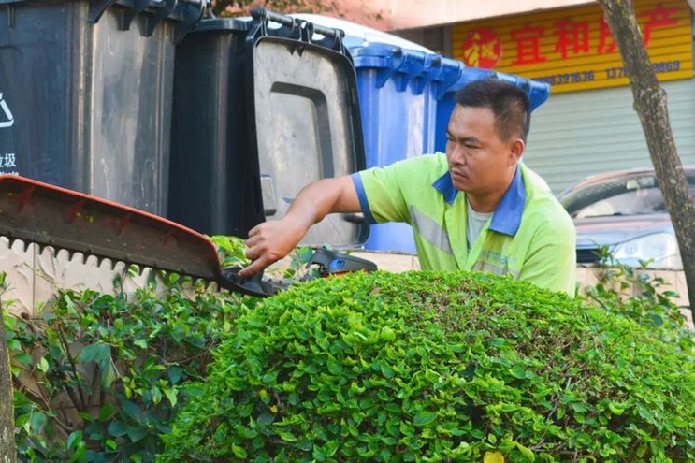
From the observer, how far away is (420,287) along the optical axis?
9.37 ft

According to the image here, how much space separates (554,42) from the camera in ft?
54.6

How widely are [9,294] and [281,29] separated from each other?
7.30 feet

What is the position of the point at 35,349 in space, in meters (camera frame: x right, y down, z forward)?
(-0.95, 0.36, 3.69)

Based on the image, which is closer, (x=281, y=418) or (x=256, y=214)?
(x=281, y=418)

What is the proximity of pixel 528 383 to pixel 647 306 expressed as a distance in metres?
4.18

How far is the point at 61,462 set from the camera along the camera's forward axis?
3447mm

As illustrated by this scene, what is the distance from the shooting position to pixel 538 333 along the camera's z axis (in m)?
2.76

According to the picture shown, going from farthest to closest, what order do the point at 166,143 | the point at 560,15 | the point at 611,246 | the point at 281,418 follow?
the point at 560,15
the point at 611,246
the point at 166,143
the point at 281,418

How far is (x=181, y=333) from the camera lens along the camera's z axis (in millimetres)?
3855

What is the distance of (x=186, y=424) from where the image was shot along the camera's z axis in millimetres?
2826

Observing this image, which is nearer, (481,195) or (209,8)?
(481,195)

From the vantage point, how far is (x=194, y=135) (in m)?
5.28

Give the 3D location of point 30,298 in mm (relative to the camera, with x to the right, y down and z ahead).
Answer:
(-999, 212, 3806)

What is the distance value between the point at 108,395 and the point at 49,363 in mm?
268

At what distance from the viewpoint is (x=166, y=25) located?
16.5ft

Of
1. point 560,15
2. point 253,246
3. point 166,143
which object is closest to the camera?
point 253,246

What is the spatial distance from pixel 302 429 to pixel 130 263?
91 cm

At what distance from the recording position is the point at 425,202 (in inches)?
152

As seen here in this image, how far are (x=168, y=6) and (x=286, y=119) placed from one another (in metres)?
0.83

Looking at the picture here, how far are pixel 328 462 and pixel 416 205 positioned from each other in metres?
1.45

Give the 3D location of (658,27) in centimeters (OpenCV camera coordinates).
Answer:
(408, -268, 1593)
